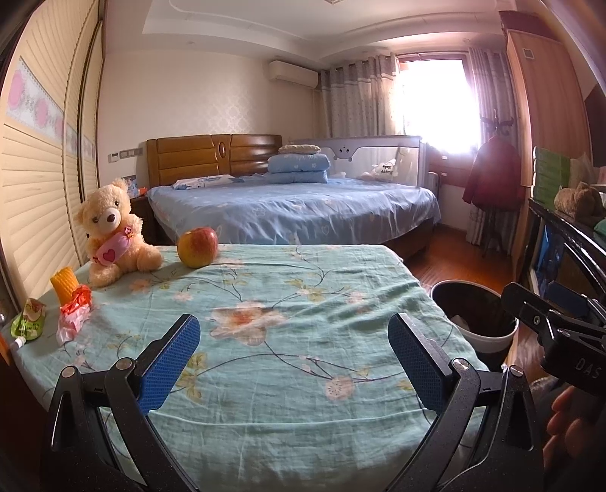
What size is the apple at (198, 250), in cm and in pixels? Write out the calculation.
True size ~ 7.9 cm
Endpoints: (192, 229), (204, 266)
Apparent size = sqrt((204 - 192)**2 + (266 - 229)**2) = 39 px
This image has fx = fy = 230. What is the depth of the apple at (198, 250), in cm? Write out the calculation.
Depth = focal length * true size / apparent size = 230 * 7.9 / 39 = 46.6 cm
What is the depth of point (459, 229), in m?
2.151
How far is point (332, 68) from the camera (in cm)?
271.6
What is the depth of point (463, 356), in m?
0.201
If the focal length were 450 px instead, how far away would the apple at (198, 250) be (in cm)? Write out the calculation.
Depth = focal length * true size / apparent size = 450 * 7.9 / 39 = 91.2 cm
